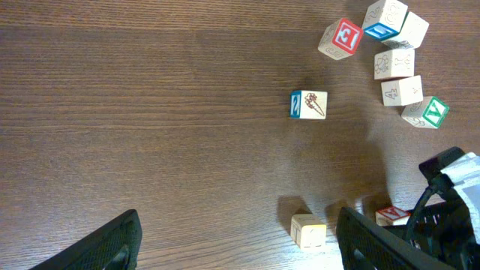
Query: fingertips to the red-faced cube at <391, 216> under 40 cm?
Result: yes
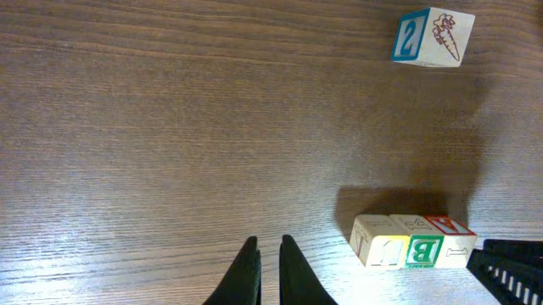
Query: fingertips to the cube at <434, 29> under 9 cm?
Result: no
